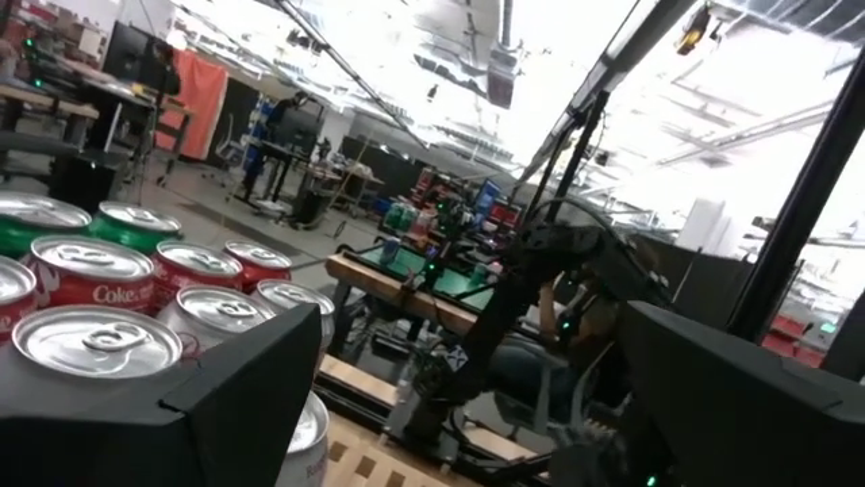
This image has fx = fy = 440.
**Question:** With x increasing rightward, is the step dx from the red-and-silver can at (91, 271) to the image centre positive? Answer in JSON.
**Answer:** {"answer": "yes"}

**Question:** If the red-and-silver can at (91, 271) were pushed sideways toward the image's nearest edge, would it go left or right? Answer in JSON.
**Answer:** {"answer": "left"}

**Question:** Starting at the middle of the photo, does the path to the silver can at (211, 313) head away from or towards the left border? Answer in JSON.
**Answer:** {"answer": "towards"}

